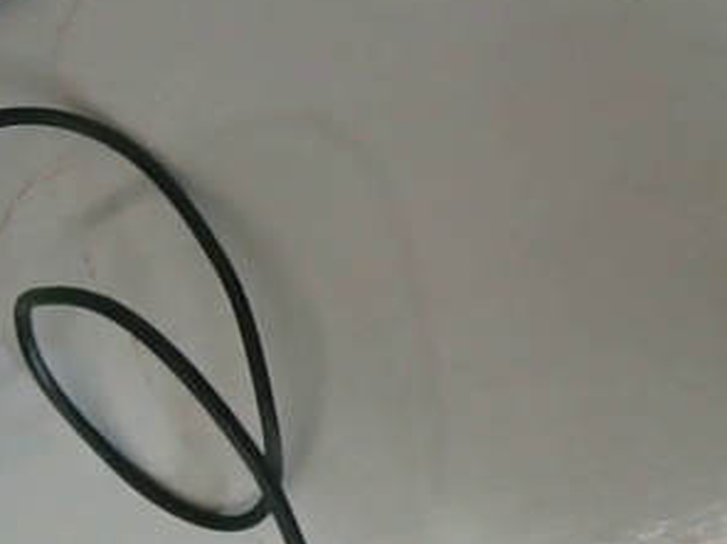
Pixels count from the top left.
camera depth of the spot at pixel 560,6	0.153 metres
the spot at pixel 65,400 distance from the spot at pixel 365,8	0.101 metres
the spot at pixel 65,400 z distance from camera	0.204 metres
